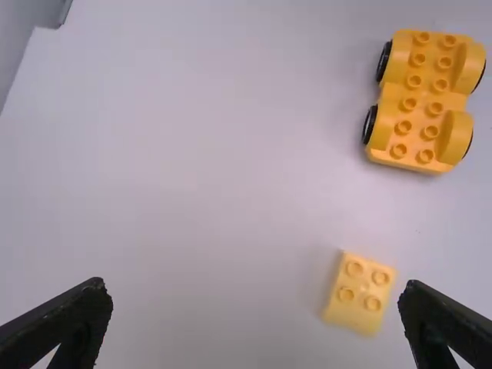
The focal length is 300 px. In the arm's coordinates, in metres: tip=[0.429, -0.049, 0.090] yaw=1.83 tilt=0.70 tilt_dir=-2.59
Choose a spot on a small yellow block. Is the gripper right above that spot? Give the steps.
Small yellow block: pixel (359, 297)
Spot straight below the gripper: (294, 271)
Offset right in the image ≈ 0.041 m
Offset up in the image ≈ -0.015 m
Image right, in the arm's axes = (cos(yaw), sin(yaw)) = (cos(1.83), sin(1.83)) = (-0.256, 0.967)
Image up, in the arm's axes = (-sin(yaw), cos(yaw)) = (-0.967, -0.256)
Move = offset right × image right + offset up × image up = 0.041 × (-0.256, 0.967) + (-0.015) × (-0.967, -0.256) = (0.004, 0.043) m
Goal = tip + move = (0.429, -0.049) + (0.004, 0.043) = (0.433, -0.006) m
Length of the move = √(0.004² + 0.043²) = 0.043 m
Lined up (within 0.02 m)? 0.043 ≥ 0.02, so no
